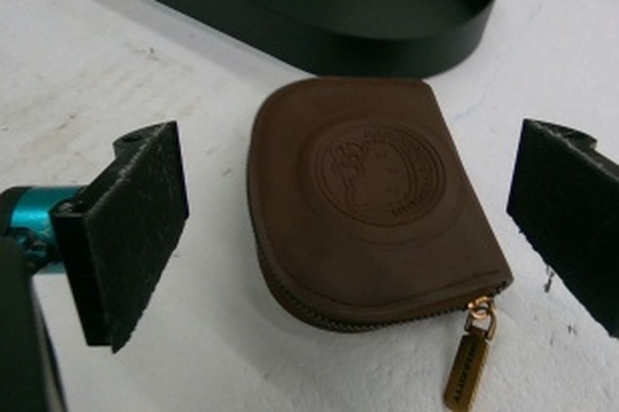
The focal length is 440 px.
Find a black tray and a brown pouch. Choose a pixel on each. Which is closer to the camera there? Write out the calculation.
Black tray: pixel (362, 3), depth ≈ 28.3 cm
Brown pouch: pixel (380, 254), depth ≈ 14.3 cm
Depths: 14.3 < 28.3
Closer to the camera: brown pouch
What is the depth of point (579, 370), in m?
0.146
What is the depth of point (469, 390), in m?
0.137
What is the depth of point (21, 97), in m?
0.221
